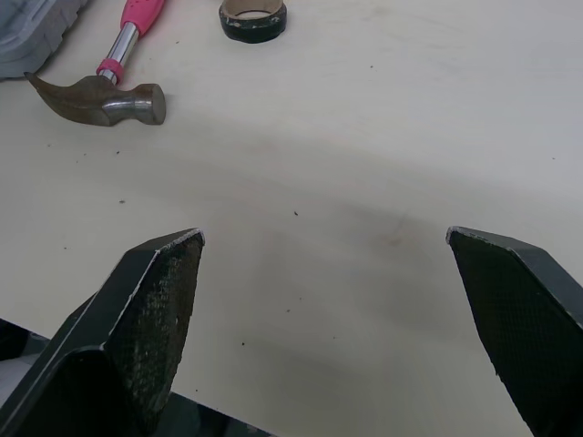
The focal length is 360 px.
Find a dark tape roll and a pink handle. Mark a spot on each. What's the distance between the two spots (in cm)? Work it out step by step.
Dark tape roll: at (251, 31), depth ≈ 21.3 cm
Pink handle: at (140, 13), depth ≈ 21.7 cm
Offset across the image ≈ 7.0 cm
Depth offset = 21.7 − 21.3 = 0.4 cm
Total distance = √(offset across the image² + depth offset²) = √(7.0² + 0.4²) = 7.0 cm
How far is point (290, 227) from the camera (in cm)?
15.0
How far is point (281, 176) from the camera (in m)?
0.164
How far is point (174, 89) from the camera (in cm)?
19.8
